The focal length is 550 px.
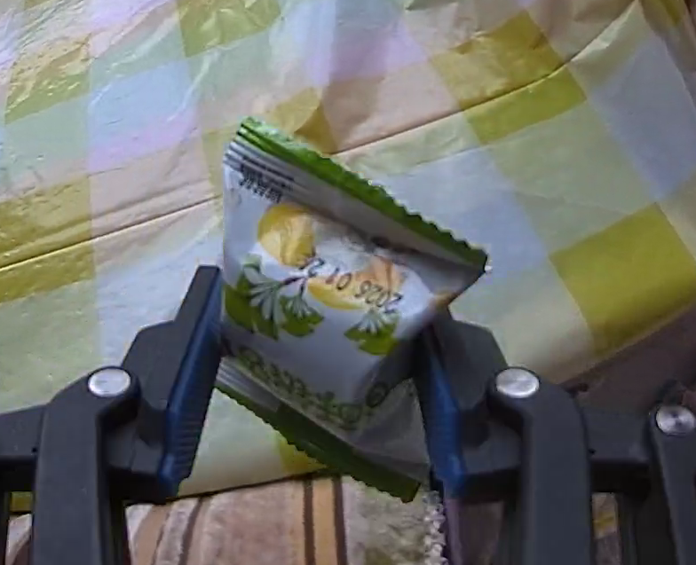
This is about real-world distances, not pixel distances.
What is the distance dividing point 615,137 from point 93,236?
0.227 meters

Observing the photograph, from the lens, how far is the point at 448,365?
0.090 m

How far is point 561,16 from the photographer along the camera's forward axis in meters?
0.215

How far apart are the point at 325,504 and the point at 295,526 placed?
0.014m

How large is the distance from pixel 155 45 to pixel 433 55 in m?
0.149

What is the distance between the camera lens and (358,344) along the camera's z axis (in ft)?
0.294

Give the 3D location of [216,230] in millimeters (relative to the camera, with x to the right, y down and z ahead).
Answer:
(-52, -20, 211)

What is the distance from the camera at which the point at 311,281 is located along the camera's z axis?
0.093 meters

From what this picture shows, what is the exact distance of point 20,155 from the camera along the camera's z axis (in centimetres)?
23.8

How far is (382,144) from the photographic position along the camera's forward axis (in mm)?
221

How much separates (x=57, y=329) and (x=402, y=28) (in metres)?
0.210

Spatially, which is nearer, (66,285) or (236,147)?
(236,147)

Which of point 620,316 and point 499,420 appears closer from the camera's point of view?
point 499,420

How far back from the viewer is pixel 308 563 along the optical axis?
0.148 metres

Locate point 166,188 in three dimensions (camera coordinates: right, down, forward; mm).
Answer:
(-77, -38, 222)

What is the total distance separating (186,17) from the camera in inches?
10.48

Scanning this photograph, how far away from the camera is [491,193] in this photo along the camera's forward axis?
207 mm

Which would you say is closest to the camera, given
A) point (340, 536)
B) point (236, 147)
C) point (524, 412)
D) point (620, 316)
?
point (524, 412)

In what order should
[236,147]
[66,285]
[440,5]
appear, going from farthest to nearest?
1. [440,5]
2. [66,285]
3. [236,147]

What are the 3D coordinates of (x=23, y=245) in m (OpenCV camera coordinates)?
(-0.146, -0.009, 0.217)

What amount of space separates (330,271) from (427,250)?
0.017 m

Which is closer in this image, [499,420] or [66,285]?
[499,420]

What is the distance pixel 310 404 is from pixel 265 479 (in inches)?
3.51
